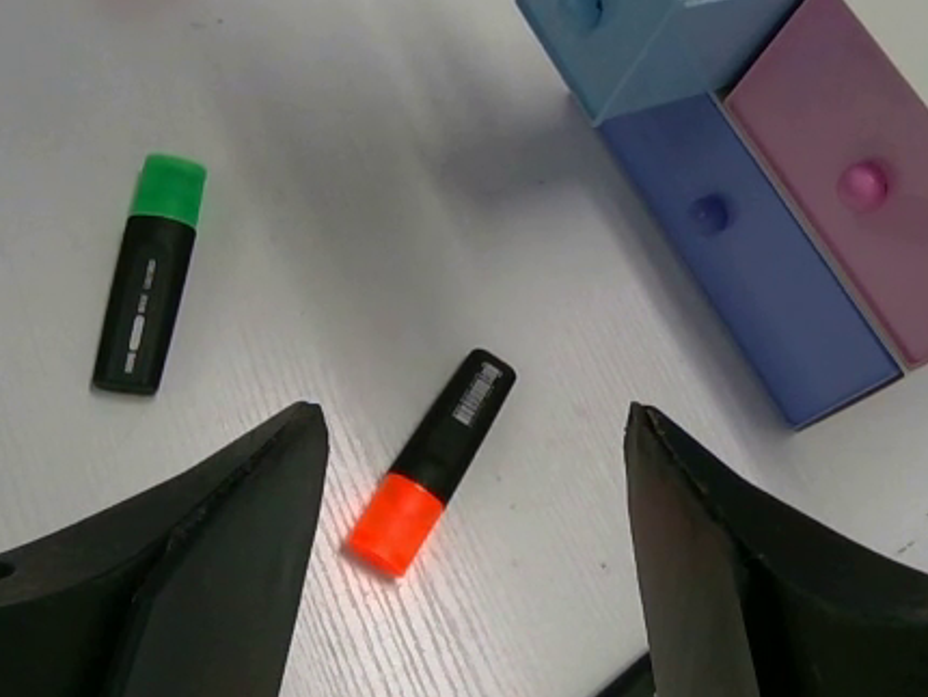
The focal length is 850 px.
**Question:** Width across the orange highlighter located at column 411, row 501, please.
**Answer:** 2.5 cm

**Question:** Does the width of the green highlighter located at column 160, row 227 exceed 1.1 cm?
**Answer:** Yes

**Question:** Give the depth of the green highlighter located at column 160, row 227 relative to the camera.
**Answer:** 34.6 cm

**Question:** Between the orange highlighter located at column 411, row 501 and the green highlighter located at column 160, row 227, how far is it?
**Answer:** 15.2 cm

**Question:** Estimate the distance from the camera to the orange highlighter located at column 411, row 501.
**Answer:** 33.0 cm

